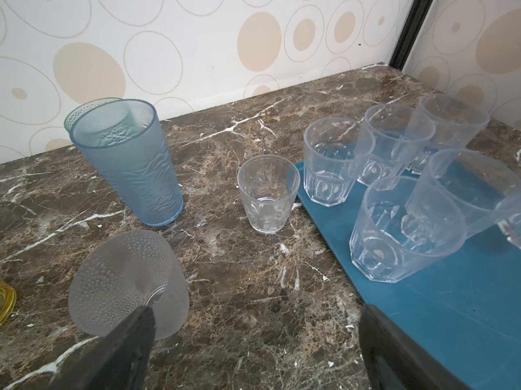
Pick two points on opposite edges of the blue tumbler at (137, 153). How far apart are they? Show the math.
Actual span: about 7.6 cm
Edge pixels: (106, 180), (163, 132)
Span in pixels = sqrt((163 - 106)^2 + (180 - 132)^2) = 75 px
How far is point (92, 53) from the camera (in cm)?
37.7
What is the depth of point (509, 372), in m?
0.200
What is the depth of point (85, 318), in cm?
15.2
